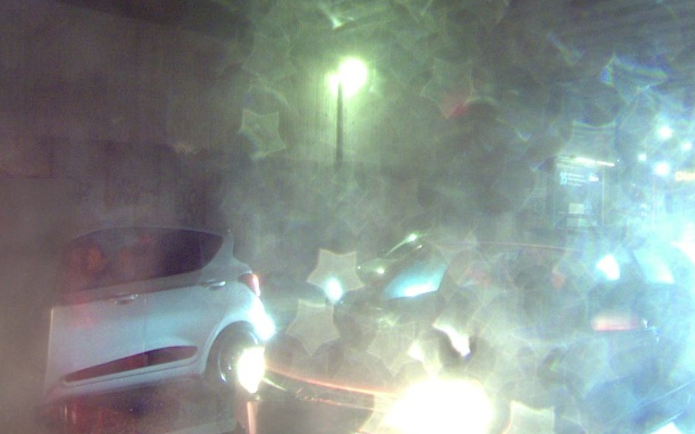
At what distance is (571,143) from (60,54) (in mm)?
18535

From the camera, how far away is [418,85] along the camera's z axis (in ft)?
62.5

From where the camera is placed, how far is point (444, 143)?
20.0 meters

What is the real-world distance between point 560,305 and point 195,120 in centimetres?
1037

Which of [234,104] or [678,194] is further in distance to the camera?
[678,194]

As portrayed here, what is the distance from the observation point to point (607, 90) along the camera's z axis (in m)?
23.5

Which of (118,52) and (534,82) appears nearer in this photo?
(118,52)

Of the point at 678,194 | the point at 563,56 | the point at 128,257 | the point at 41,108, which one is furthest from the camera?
the point at 678,194

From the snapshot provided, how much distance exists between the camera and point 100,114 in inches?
476

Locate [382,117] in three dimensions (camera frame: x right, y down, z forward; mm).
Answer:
(800, -2307, 17965)

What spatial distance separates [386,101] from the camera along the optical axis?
59.4 feet

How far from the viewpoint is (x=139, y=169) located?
12.8m

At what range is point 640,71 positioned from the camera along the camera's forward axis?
20599mm

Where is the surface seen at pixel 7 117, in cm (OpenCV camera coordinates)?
(-524, -148, 1085)

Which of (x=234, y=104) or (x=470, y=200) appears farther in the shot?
(x=470, y=200)

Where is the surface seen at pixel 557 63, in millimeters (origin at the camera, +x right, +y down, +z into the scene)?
(5182, -3689, 19279)

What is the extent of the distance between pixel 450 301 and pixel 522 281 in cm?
59

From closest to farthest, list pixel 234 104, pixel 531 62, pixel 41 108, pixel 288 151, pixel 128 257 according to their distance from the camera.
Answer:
pixel 128 257 < pixel 41 108 < pixel 234 104 < pixel 288 151 < pixel 531 62

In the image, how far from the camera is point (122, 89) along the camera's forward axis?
1245 centimetres

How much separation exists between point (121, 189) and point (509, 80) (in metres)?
13.0

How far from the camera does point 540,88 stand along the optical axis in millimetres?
23361

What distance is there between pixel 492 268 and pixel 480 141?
650 inches

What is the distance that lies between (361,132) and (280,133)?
264 centimetres
